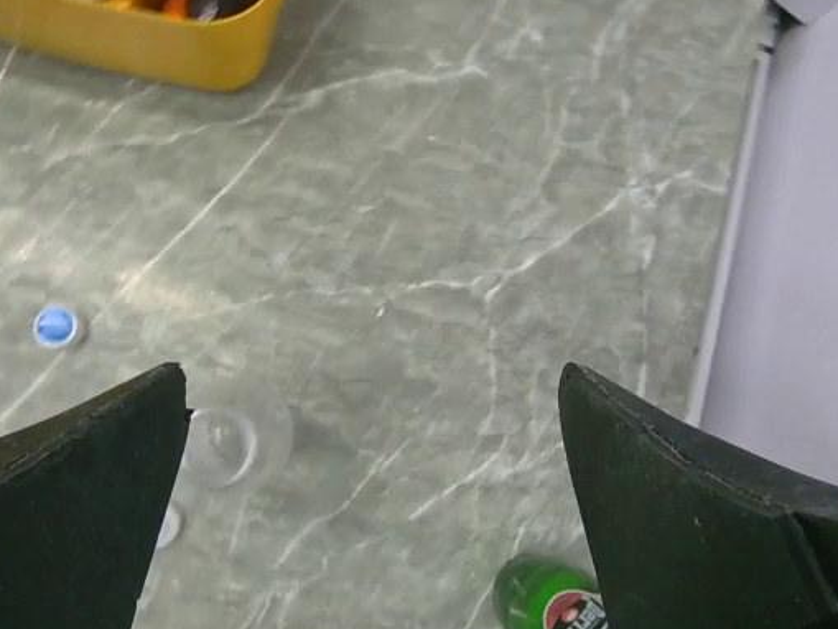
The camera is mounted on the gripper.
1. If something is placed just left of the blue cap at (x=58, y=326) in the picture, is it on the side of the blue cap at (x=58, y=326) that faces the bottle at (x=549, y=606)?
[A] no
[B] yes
[A]
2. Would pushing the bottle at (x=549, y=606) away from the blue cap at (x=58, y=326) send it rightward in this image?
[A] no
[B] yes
[B]
